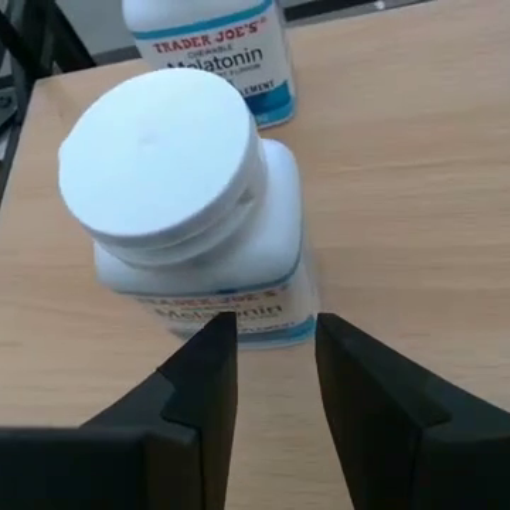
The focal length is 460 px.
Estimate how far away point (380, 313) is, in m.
0.14
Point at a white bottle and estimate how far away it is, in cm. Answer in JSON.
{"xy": [180, 190], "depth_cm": 7.9}
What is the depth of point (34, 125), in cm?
22.2
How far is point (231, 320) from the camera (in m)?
0.10
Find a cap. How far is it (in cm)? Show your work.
Location: (159, 149)
Edges: (74, 215), (243, 102)
Size in pixels = sqrt((243 - 74)**2 + (215 - 102)**2) = 203 px
Actual size ~ 3.7 cm
Distance from the camera = focal length * actual size / size in pixels = 460 * 3.7 / 203 = 8.4 cm
